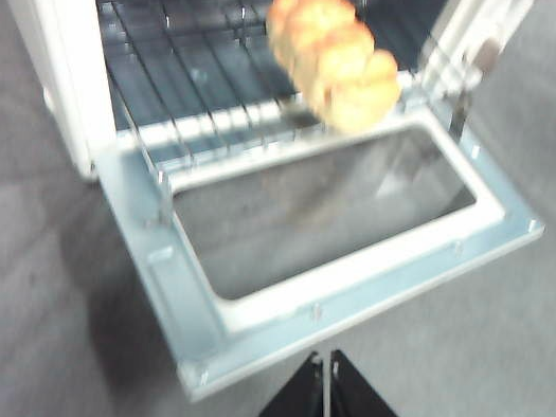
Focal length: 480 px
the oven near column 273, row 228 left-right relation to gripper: Left
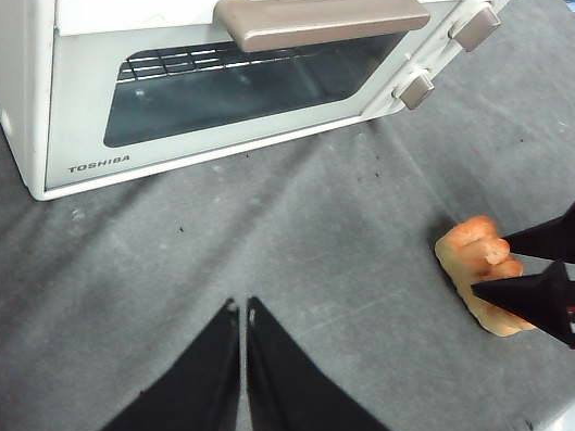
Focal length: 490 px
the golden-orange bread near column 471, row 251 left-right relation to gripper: Right
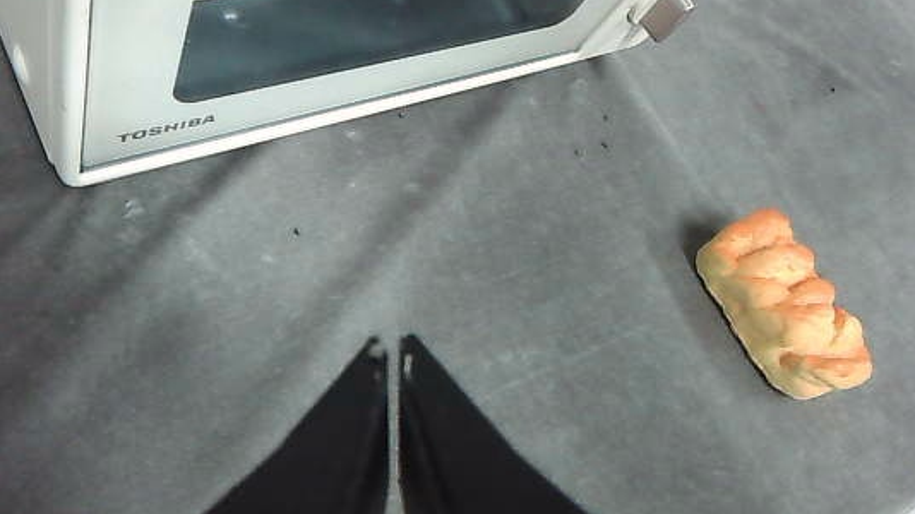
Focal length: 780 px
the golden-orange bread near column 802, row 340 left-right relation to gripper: Right
